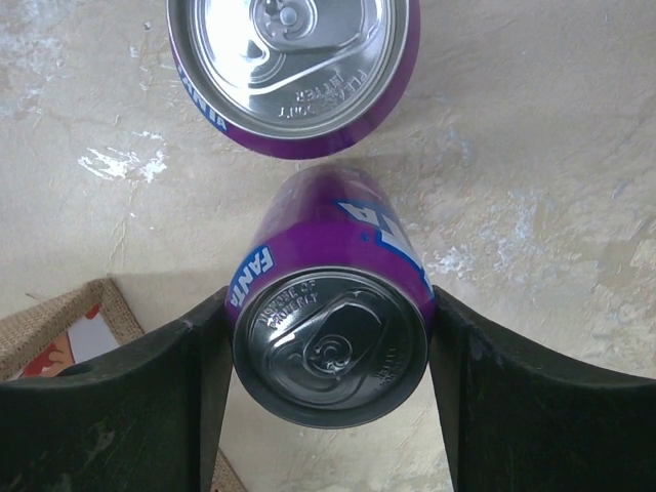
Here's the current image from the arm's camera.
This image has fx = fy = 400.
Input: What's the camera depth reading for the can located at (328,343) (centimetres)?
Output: 10.5 cm
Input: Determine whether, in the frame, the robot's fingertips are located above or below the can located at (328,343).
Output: above
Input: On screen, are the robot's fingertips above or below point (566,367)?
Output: above
